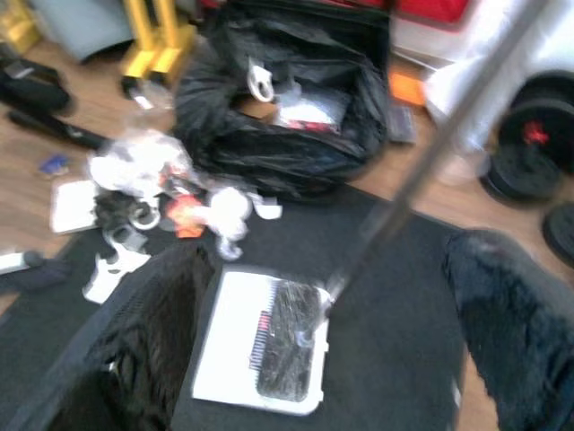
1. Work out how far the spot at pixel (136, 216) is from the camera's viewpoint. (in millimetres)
885 millimetres
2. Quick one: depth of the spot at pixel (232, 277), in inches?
32.8 inches
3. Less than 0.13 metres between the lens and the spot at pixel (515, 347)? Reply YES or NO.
YES
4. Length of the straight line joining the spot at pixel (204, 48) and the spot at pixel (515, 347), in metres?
0.964 metres
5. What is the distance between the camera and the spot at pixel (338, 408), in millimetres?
710 millimetres
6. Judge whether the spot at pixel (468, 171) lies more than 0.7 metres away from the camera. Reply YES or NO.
YES
